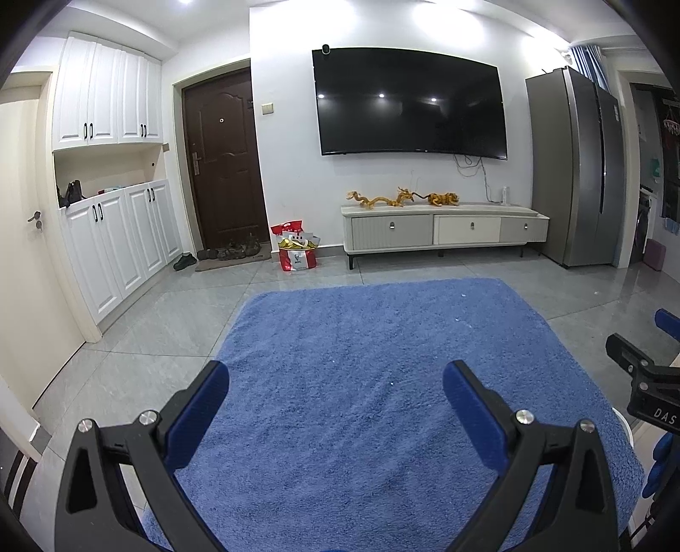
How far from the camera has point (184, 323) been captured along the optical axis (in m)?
1.397

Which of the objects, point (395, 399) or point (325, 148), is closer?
point (395, 399)

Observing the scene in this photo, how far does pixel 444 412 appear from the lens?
10.74 inches

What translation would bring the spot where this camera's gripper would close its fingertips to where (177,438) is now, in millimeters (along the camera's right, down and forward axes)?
(-52, 15, -68)

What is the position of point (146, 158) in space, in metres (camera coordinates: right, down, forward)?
(-1.985, -1.348, 1.945)

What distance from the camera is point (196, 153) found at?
7.353 ft

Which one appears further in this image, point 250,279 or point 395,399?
point 250,279

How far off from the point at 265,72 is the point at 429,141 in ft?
4.518

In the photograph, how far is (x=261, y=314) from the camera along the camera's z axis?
0.513m

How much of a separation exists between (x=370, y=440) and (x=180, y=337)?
135.9cm

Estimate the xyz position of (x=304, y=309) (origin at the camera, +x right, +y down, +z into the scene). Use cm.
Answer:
(-6.3, 4.6, 51.8)

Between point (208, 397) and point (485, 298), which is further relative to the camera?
point (485, 298)

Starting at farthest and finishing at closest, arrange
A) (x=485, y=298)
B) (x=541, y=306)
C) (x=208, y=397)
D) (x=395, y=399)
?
(x=541, y=306), (x=485, y=298), (x=395, y=399), (x=208, y=397)

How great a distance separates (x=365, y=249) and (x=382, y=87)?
1247mm

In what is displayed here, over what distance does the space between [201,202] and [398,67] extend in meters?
2.343

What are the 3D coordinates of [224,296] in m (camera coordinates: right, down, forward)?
(-0.780, 0.065, 1.697)

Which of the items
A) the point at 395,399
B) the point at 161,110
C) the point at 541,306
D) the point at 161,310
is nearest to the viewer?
the point at 395,399

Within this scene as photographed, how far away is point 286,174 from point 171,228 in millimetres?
1418

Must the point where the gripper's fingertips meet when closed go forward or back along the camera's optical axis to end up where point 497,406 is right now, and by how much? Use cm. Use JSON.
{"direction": "back", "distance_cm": 5.9}

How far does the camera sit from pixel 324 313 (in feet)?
1.644

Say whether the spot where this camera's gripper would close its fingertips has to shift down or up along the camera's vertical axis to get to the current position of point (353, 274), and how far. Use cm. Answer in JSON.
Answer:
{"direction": "up", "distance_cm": 12.3}

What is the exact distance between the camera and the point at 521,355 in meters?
0.326

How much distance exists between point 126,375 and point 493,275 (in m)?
2.331

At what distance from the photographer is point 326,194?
6.229 ft

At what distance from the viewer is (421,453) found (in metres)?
0.228

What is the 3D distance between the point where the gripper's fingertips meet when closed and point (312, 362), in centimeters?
26.6

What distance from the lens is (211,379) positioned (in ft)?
0.306
